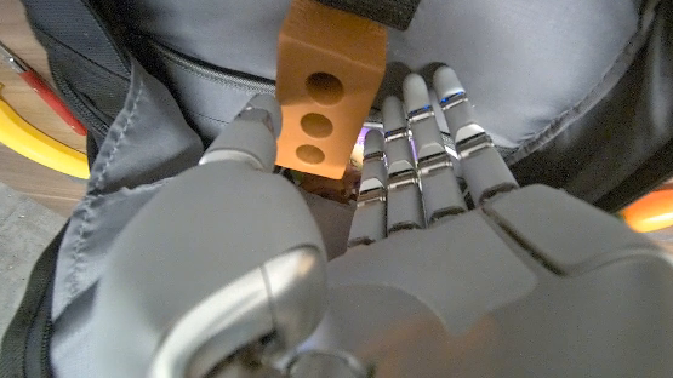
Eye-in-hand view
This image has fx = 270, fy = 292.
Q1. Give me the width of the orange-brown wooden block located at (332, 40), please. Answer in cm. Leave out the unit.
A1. 4.9

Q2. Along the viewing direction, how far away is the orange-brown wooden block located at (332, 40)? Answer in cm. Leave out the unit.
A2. 13.0

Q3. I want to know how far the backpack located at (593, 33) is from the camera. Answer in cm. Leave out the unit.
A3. 13.0

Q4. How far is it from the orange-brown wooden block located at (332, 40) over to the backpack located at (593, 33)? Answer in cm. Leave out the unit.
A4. 12.5

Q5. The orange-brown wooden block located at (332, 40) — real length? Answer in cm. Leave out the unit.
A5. 10.0

